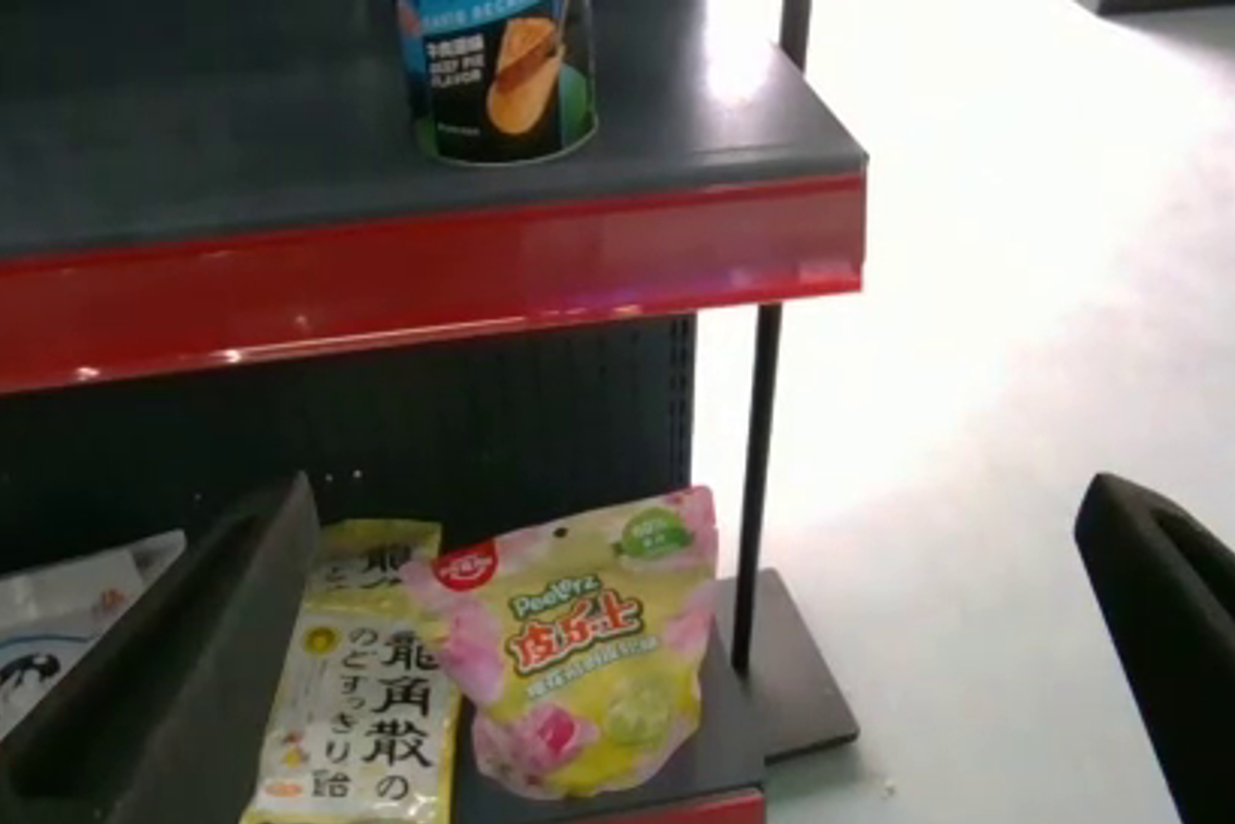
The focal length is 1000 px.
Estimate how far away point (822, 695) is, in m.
1.280
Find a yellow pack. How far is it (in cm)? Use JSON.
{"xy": [569, 605], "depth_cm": 56.0}
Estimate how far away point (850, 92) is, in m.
2.555
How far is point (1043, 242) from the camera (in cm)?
206.0
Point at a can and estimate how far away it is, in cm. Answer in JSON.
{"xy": [493, 49], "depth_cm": 31.1}
